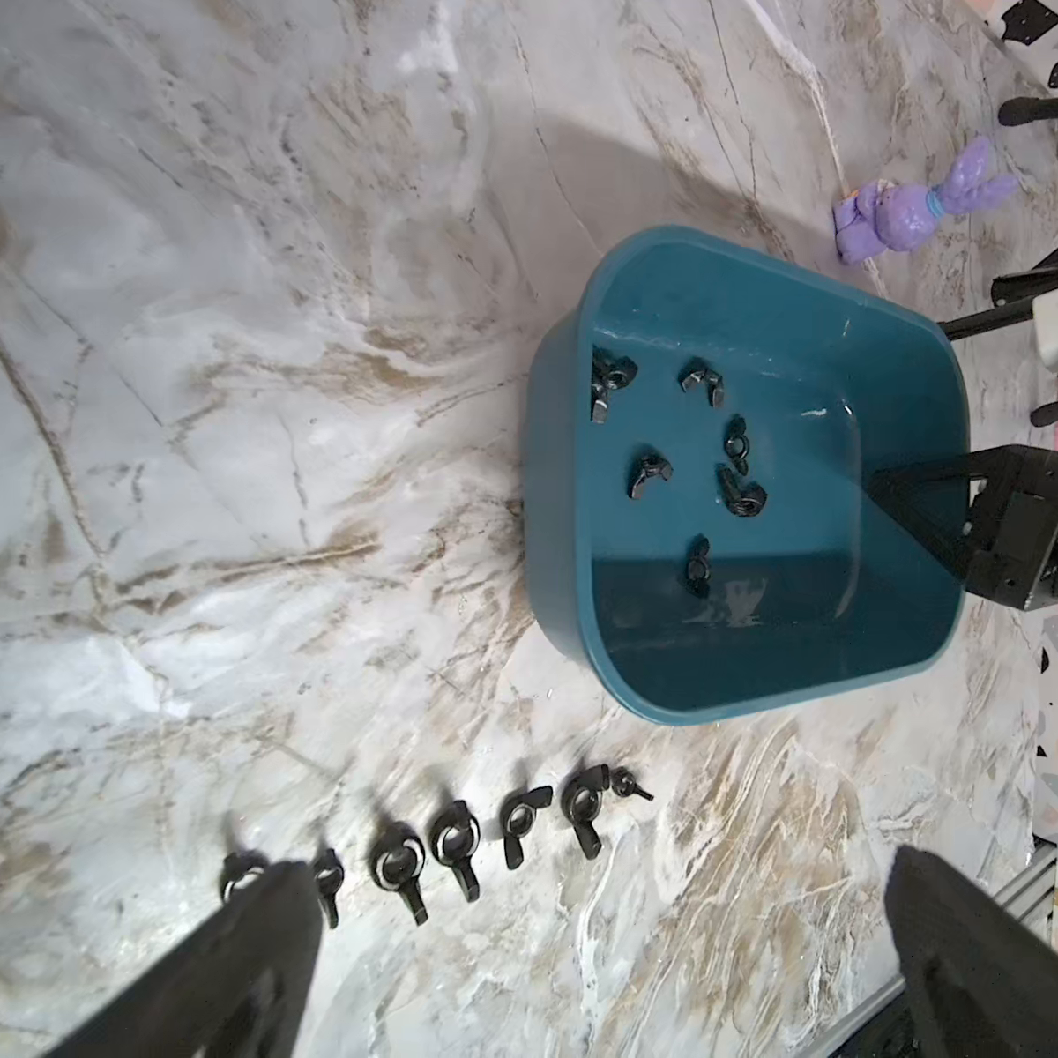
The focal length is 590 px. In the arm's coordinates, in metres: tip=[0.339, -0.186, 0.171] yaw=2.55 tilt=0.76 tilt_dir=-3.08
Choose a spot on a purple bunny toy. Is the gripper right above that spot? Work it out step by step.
Purple bunny toy: pixel (913, 206)
Going straight down, the gripper lands at: (353, 685)
Offset right in the image ≈ 0.285 m
Offset up in the image ≈ 0.220 m
Image right, in the arm's axes = (cos(yaw), sin(yaw)) = (cos(2.55), sin(2.55)) = (-0.830, 0.558)
Image up, in the arm's axes = (-sin(yaw), cos(yaw)) = (-0.558, -0.830)
Move = offset right · image right + offset up · image up = 0.285 · (-0.830, 0.558) + 0.220 · (-0.558, -0.830) = (-0.359, -0.024) m
Target = tip + move = (0.339, -0.186) + (-0.359, -0.024) = (-0.020, -0.210) m
Distance to move = √((-0.359)² + (-0.024)²) = 0.360 m
Lined up (within 0.02 m)? 0.360 ≥ 0.02, so no
